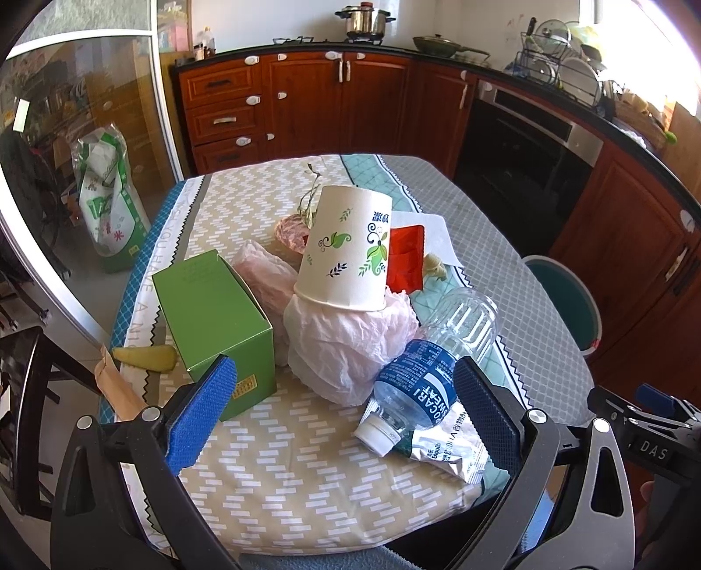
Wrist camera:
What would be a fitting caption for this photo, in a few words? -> Gripper facing a cluttered kitchen table
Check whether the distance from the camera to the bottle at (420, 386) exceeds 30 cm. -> nope
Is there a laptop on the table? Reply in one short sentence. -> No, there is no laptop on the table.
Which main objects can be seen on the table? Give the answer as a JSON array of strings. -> ["green box", "paper cup", "crumpled pale pink plastic bag", "plastic bottle with a blue label", "red packet", "silver and white packet"]
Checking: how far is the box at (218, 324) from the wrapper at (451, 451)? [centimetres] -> 20.5 cm
